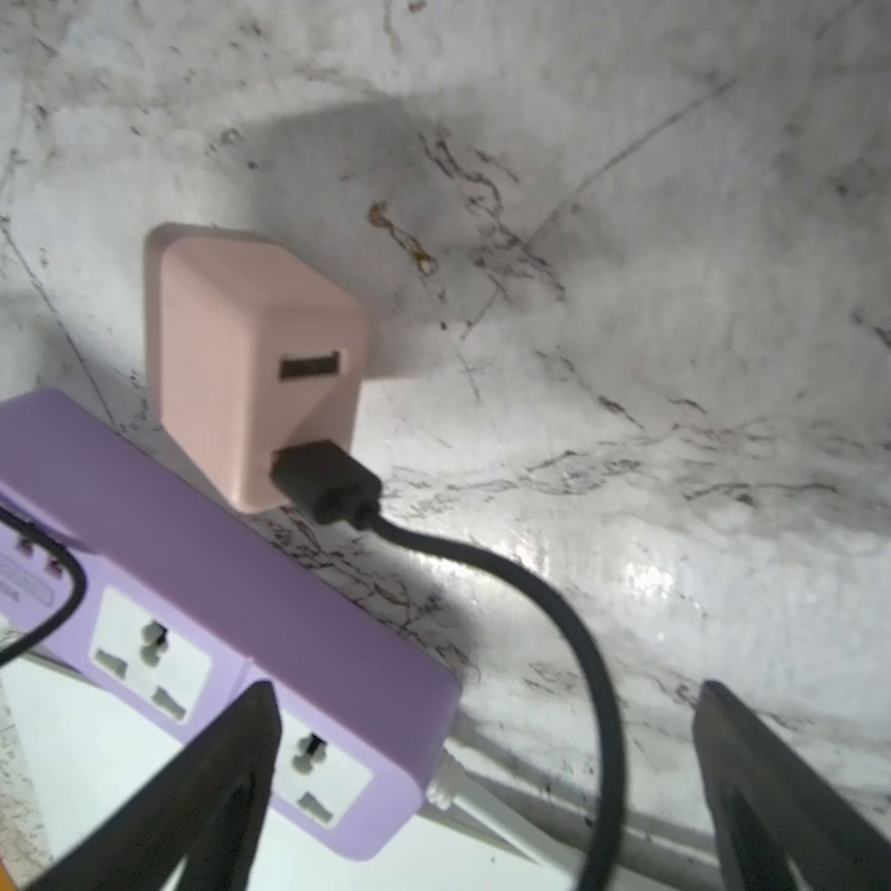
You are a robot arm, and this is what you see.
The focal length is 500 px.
Tell me how far into the scene the purple power strip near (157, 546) sits, measured from the camera. approximately 5.3 inches
For a straight-on approach to the purple power strip, what lateral and vertical repositioning does the gripper need first? left: 3.5 inches, up: 0.1 inches
